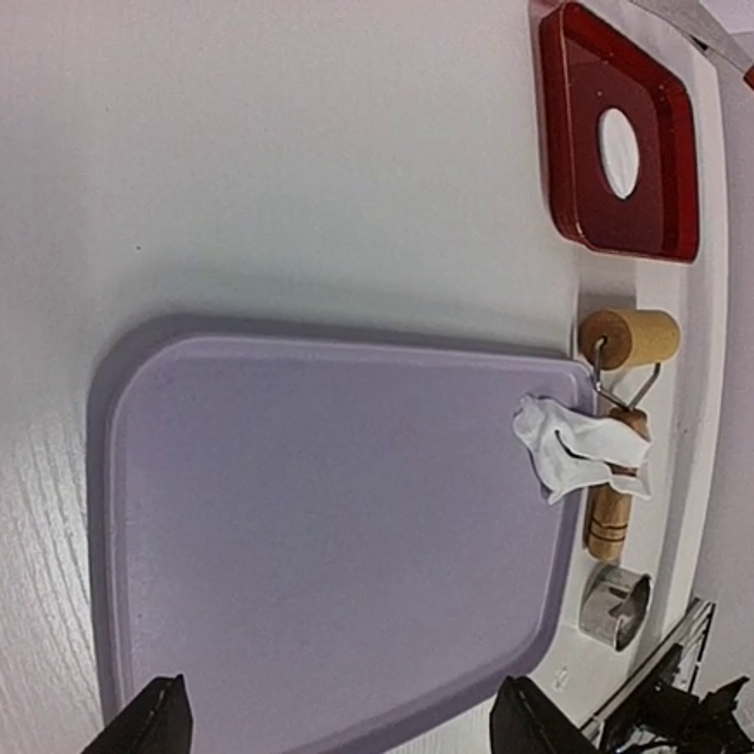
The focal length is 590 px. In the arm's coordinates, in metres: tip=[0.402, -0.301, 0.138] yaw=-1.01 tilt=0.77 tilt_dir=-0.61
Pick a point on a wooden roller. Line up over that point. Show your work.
Wooden roller: at (611, 509)
Where the gripper would land: (106, 514)
Error right in the image ≈ 0.339 m
Error up in the image ≈ -0.076 m
Image right, in the arm's axes = (cos(yaw), sin(yaw)) = (cos(-1.01), sin(-1.01)) = (0.532, -0.847)
Image up, in the arm's axes = (-sin(yaw), cos(yaw)) = (0.847, 0.532)
Move = error right * image right + error up * image up = 0.339 * (0.532, -0.847) + (-0.076) * (0.847, 0.532) = (0.116, -0.328) m
Goal = tip + move = (0.402, -0.301) + (0.116, -0.328) = (0.518, -0.629) m
Distance to move = sqrt(0.116^2 + (-0.328)^2) = 0.348 m
Lined up before the move (within 0.02 m)? 0.348 >= 0.02, so no
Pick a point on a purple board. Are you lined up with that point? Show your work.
Purple board: at (334, 545)
Where the gripper would land: (106, 514)
Error right in the image ≈ 0.100 m
Error up in the image ≈ -0.038 m
Image right, in the arm's axes = (cos(yaw), sin(yaw)) = (cos(-1.01), sin(-1.01)) = (0.532, -0.847)
Image up, in the arm's axes = (-sin(yaw), cos(yaw)) = (0.847, 0.532)
Move = error right * image right + error up * image up = 0.100 * (0.532, -0.847) + (-0.038) * (0.847, 0.532) = (0.021, -0.105) m
Goal = tip + move = (0.402, -0.301) + (0.021, -0.105) = (0.423, -0.406) m
Distance to move = sqrt(0.021^2 + (-0.105)^2) = 0.107 m
Lined up (within 0.02 m)? 0.107 >= 0.02, so no
